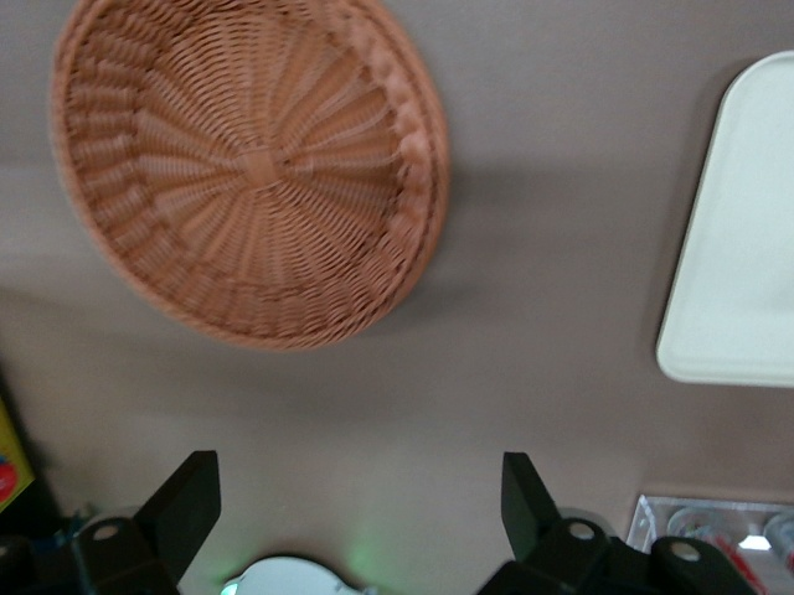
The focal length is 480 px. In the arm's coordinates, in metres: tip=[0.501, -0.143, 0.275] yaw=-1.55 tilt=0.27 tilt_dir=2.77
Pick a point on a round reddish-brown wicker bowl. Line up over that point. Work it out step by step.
Round reddish-brown wicker bowl: at (248, 167)
Going straight down, the gripper lands at: (412, 257)
Gap right in the image ≈ -0.136 m
Gap up in the image ≈ 0.059 m
Image right, in the arm's axes = (cos(yaw), sin(yaw)) = (cos(-1.55), sin(-1.55)) = (0.021, -1.000)
Image up, in the arm's axes = (-sin(yaw), cos(yaw)) = (1.000, 0.021)
Move = gap right · image right + gap up · image up = -0.136 · (0.021, -1.000) + 0.059 · (1.000, 0.021) = (0.056, 0.137) m
New position = tip + move = (0.501, -0.143) + (0.056, 0.137) = (0.557, -0.006) m
Length of the move = √(0.056² + 0.137²) = 0.148 m
Lined up already (within 0.02 m)? 0.148 ≥ 0.02, so no
